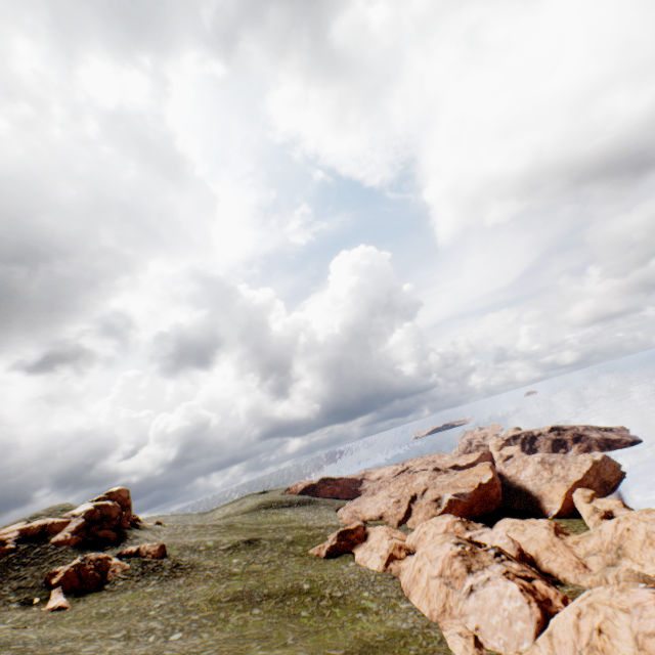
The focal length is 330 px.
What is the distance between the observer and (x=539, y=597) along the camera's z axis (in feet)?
93.8

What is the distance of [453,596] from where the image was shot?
31.6m

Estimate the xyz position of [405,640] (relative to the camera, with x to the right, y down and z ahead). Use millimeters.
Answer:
(6593, 26328, 27578)

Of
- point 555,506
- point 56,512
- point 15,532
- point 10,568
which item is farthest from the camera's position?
point 555,506

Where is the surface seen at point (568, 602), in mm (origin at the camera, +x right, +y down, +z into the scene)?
(20790, 23704, 28250)

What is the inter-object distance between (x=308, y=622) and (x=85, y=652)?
18.1m

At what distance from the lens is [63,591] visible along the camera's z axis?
37031 mm

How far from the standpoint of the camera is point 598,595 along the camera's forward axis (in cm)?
2394

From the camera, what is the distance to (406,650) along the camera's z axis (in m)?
26.1

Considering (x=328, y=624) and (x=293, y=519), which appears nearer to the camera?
(x=328, y=624)

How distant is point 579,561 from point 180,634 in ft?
153

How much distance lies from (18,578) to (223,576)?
23.2 metres

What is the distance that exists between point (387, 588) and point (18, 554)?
1824 inches

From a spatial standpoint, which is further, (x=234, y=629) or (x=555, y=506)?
(x=555, y=506)

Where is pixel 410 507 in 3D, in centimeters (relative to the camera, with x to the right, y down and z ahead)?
(1821, 3921, 7150)

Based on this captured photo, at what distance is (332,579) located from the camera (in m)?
40.7

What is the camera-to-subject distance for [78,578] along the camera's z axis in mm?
38406

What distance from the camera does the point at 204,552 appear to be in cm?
5003

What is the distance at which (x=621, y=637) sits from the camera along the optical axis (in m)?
20.7

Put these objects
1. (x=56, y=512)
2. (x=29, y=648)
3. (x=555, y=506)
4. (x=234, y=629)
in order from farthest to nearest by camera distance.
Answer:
(x=555, y=506), (x=56, y=512), (x=234, y=629), (x=29, y=648)

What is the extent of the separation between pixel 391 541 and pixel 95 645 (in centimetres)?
3606

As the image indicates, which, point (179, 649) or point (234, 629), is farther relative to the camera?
point (234, 629)

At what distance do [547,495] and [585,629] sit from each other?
5921 cm
